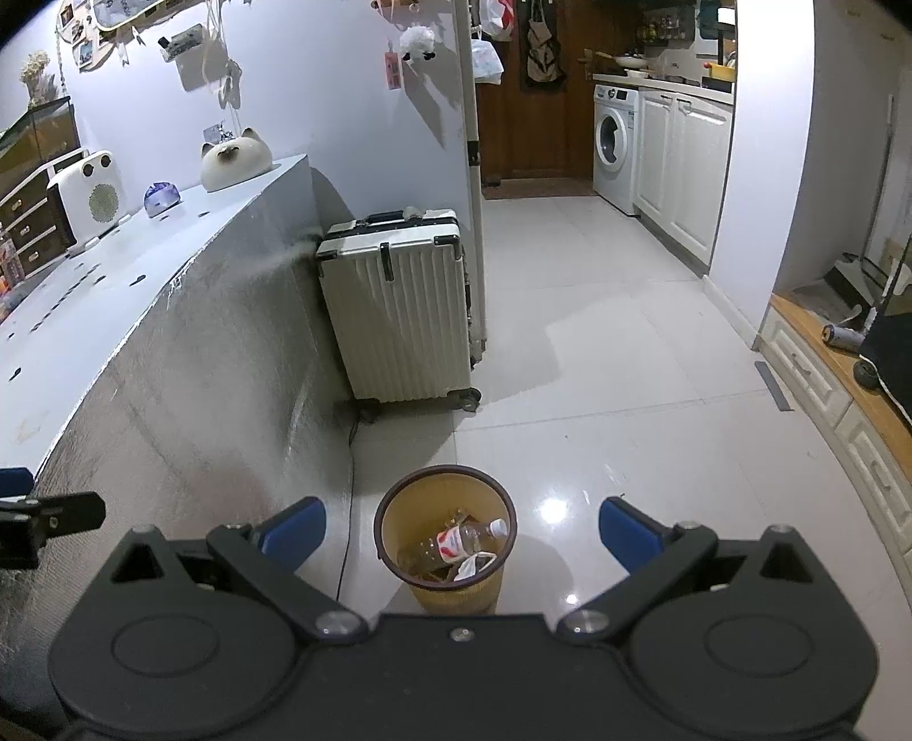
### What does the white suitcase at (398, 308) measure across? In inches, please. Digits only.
13.6

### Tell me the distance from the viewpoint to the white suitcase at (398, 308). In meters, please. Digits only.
0.998

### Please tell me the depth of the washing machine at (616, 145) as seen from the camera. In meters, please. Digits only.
2.173

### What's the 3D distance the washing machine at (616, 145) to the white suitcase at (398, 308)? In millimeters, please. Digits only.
2083

